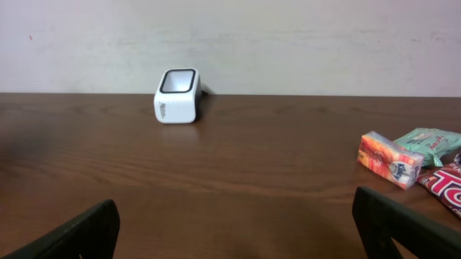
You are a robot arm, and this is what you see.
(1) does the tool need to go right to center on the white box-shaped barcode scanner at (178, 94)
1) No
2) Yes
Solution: 1
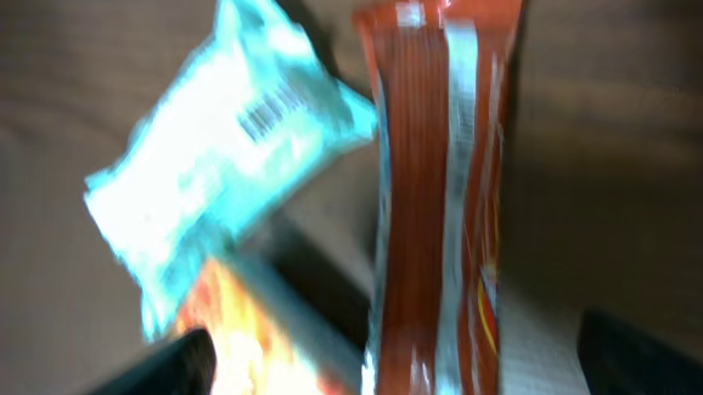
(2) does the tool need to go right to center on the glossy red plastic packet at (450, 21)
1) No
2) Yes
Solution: 2
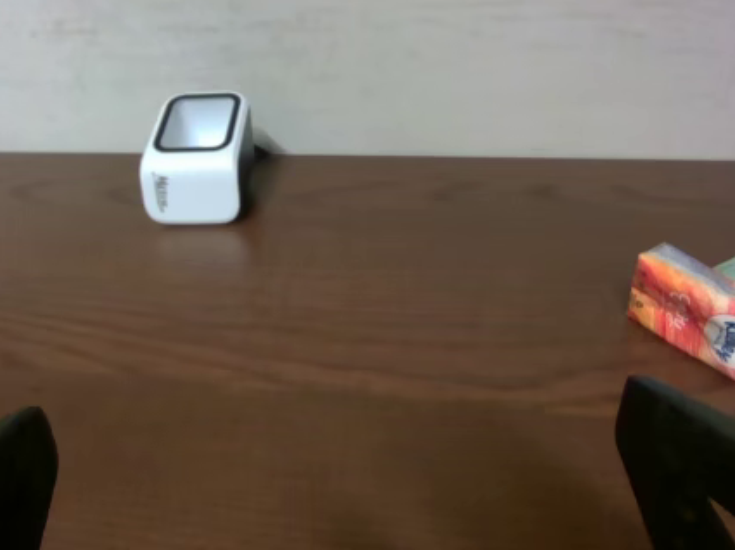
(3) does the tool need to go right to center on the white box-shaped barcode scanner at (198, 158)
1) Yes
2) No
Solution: 2
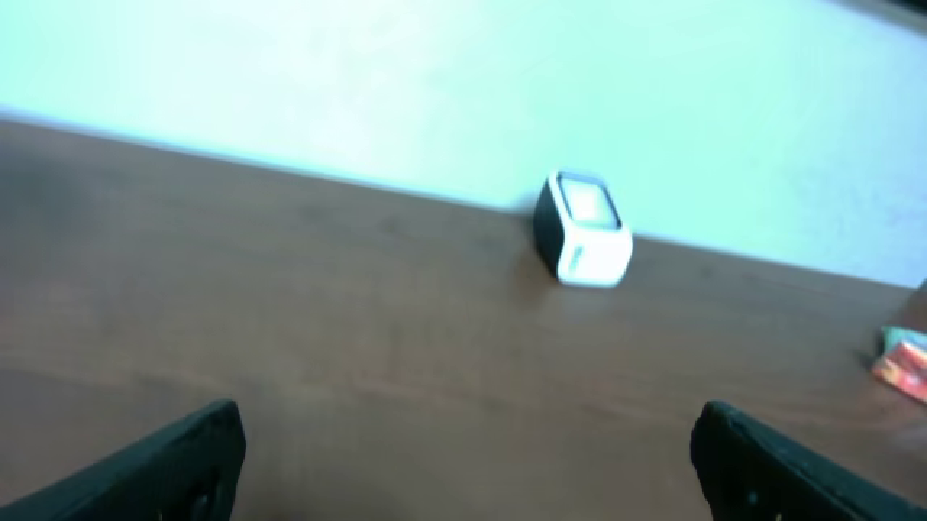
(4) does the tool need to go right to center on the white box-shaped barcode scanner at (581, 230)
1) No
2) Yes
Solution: 2
